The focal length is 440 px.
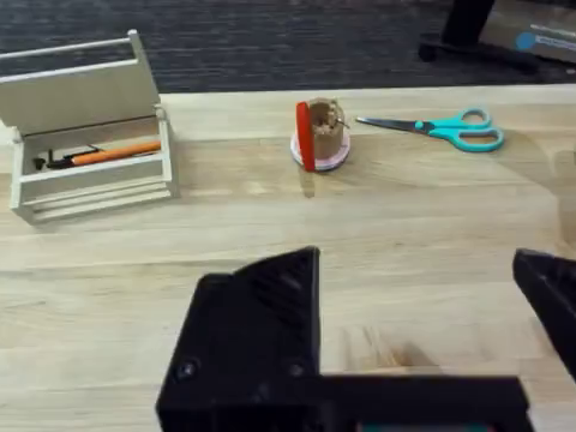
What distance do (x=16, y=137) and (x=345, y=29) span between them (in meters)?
1.758

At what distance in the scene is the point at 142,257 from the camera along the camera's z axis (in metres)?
0.541

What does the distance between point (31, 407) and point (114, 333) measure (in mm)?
102

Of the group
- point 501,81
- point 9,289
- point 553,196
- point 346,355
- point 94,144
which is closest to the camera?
point 346,355

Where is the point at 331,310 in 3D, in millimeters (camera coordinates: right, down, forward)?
(51, 109, 501)

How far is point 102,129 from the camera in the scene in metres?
0.593

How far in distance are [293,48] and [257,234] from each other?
64.01 inches

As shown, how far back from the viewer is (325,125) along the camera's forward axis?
0.540m

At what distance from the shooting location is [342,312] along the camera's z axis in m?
0.499

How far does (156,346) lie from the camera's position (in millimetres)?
490

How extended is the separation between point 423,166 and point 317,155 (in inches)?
5.84

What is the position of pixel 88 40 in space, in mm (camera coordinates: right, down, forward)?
(-882, -780, 2020)

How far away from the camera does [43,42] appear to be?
2.012 metres

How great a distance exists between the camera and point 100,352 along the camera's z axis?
1.605 feet

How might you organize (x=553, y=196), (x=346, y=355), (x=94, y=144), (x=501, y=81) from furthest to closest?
(x=501, y=81) > (x=94, y=144) > (x=553, y=196) > (x=346, y=355)

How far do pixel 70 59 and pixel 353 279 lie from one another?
6.213 feet

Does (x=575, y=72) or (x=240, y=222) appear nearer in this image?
(x=240, y=222)

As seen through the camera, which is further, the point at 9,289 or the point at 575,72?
the point at 575,72

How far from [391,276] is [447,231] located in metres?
0.098

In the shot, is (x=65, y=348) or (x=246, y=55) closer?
(x=65, y=348)

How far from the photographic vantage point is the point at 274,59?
1946mm

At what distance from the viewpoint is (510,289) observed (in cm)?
50.2

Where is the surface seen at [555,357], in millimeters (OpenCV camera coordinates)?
(298, 157, 465)
